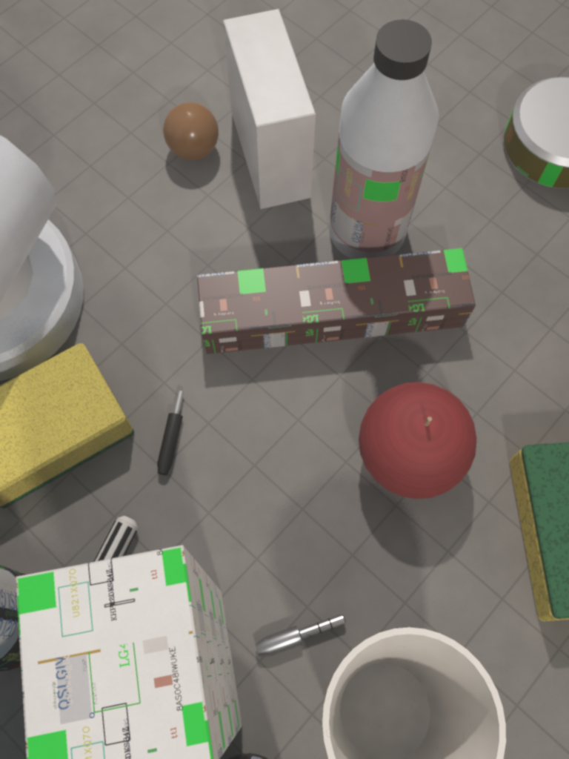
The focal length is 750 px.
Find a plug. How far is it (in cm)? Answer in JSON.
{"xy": [295, 636], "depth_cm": 45.6}
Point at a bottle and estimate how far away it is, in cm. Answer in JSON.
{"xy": [384, 144], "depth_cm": 43.9}
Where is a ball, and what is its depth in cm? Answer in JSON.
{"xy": [190, 131], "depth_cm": 55.9}
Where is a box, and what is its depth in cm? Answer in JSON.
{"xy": [127, 660], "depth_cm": 27.6}
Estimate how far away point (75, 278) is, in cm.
52.9
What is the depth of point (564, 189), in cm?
58.6
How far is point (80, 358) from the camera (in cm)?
49.7
